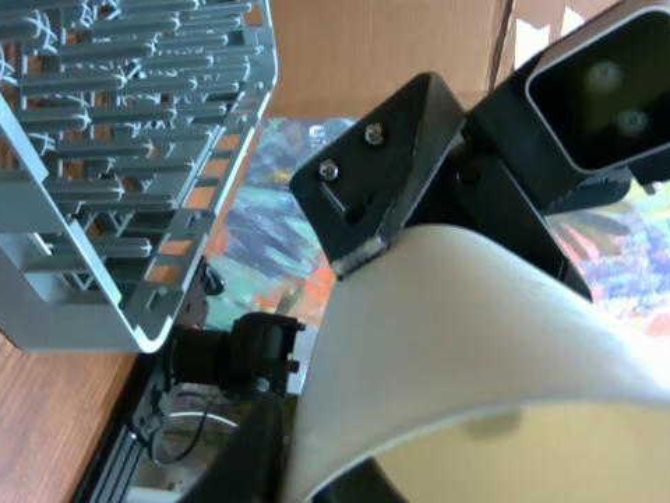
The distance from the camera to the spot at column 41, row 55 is 321 mm.
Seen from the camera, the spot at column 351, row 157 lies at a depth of 153 mm.
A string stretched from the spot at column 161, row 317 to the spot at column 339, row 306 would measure 262 mm.
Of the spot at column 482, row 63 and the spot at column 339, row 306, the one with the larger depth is the spot at column 482, row 63.
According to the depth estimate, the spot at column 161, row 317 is 327 mm from the camera.
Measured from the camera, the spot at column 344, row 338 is 88 mm away.
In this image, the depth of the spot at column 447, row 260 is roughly 96 mm.
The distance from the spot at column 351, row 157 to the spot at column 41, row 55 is 304 mm.
